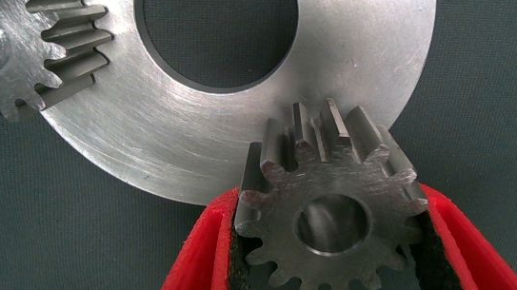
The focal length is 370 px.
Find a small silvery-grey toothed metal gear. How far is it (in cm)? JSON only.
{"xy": [316, 193], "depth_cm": 7.6}
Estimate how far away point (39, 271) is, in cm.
14.7
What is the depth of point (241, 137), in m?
0.12
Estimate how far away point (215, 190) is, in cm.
13.0
